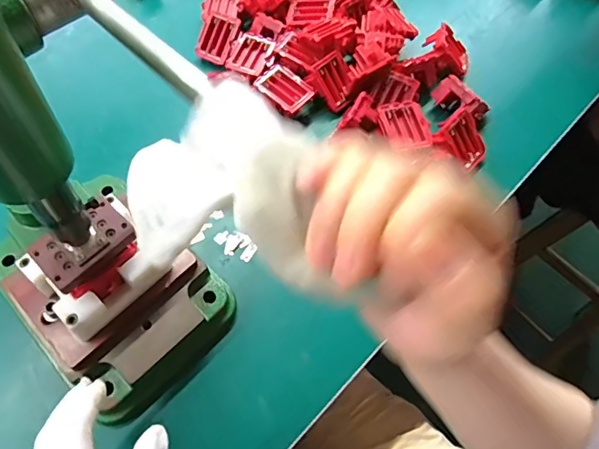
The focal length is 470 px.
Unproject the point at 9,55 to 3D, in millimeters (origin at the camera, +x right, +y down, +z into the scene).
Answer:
(-143, -83, 215)

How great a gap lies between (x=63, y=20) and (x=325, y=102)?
37.4cm

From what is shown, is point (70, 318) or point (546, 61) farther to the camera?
point (546, 61)

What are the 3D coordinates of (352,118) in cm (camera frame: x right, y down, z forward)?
(5.6, -11.9, 52.6)

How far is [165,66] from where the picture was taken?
0.794 ft

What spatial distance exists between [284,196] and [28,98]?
0.505 feet

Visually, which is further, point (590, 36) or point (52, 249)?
point (590, 36)

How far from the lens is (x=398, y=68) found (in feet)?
1.927

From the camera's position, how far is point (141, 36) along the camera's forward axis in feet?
0.811

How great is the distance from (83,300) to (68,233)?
0.070 metres

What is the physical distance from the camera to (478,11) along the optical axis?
2.408ft

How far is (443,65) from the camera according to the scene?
0.628m

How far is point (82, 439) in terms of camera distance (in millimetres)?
303

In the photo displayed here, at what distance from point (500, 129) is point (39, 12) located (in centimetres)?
70.8

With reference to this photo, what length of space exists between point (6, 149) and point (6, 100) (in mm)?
31

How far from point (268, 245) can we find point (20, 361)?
1.163ft

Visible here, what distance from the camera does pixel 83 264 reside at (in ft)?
1.175

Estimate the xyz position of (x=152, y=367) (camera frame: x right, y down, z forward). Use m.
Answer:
(-0.131, 0.125, 0.411)

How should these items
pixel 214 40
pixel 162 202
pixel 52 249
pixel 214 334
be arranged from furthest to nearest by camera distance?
pixel 214 40
pixel 214 334
pixel 52 249
pixel 162 202

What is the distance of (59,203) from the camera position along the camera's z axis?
11.89 inches

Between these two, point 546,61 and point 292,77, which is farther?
point 546,61

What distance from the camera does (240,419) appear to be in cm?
42.7

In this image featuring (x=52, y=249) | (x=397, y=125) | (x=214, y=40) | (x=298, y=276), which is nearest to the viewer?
(x=298, y=276)
